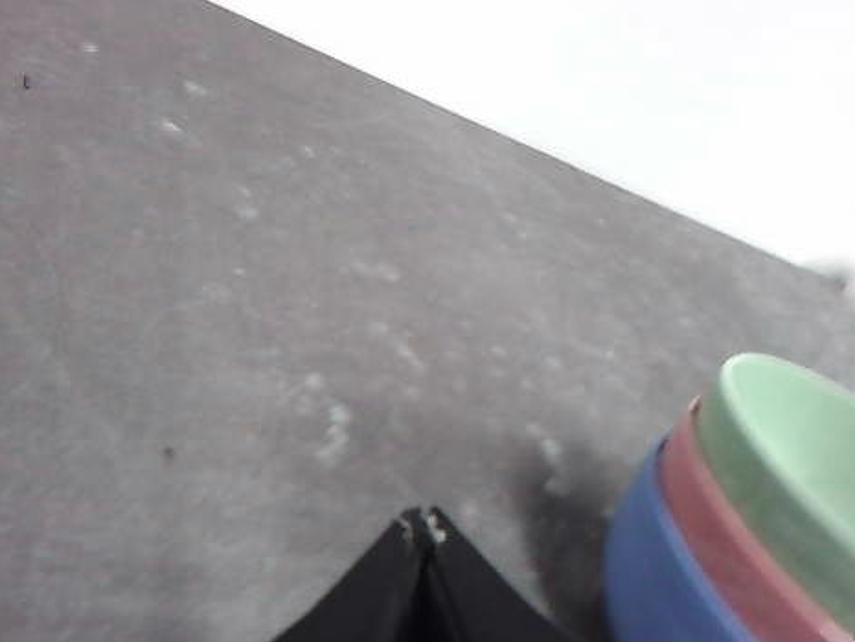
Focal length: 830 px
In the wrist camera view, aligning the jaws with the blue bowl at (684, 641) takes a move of 8.2 centimeters right and 10.0 centimeters down.
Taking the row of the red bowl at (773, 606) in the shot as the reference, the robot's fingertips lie above it.
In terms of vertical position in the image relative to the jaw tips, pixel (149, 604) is further down.
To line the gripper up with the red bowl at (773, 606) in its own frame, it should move 10.1 centimeters right and 7.8 centimeters down.
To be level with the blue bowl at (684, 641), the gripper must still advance 10.0 centimeters.
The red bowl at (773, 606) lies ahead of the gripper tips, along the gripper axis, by 8.8 centimeters.
